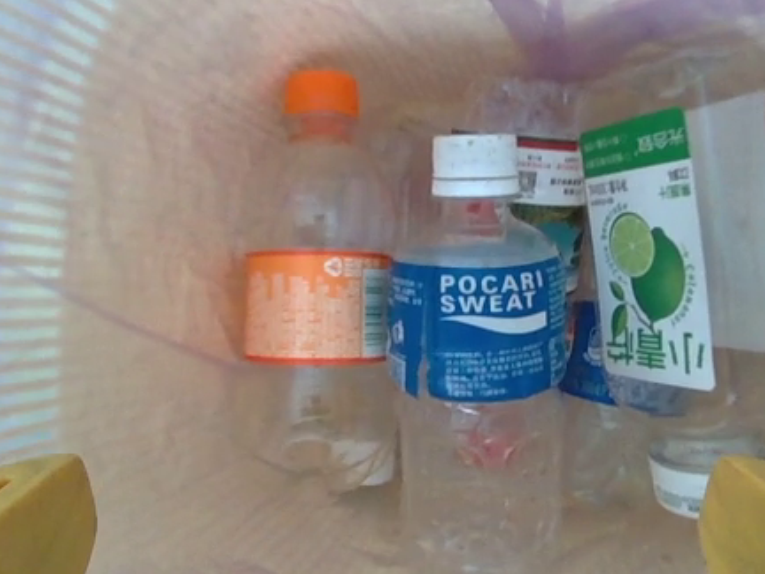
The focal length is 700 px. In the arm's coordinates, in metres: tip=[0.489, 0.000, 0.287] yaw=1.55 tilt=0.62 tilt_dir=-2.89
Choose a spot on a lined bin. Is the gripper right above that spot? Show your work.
Lined bin: at (96, 82)
Going straight down, the gripper lands at: (480, 392)
Offset right in the picture: about -0.094 m
Offset up in the picture: about 0.086 m
Picture right, in the arm's axes = (cos(yaw), sin(yaw)) = (cos(1.55), sin(1.55)) = (0.021, 1.000)
Picture up, in the arm's axes = (-sin(yaw), cos(yaw)) = (-1.000, 0.021)
Move = offset right * picture right + offset up * picture up = -0.094 * (0.021, 1.000) + 0.086 * (-1.000, 0.021) = (-0.088, -0.092) m
New position = tip + move = (0.489, 0.000) + (-0.088, -0.092) = (0.401, -0.092) m
Distance to move = sqrt((-0.088)^2 + (-0.092)^2) = 0.127 m
Lined up (within 0.02 m)? 0.127 >= 0.02, so no
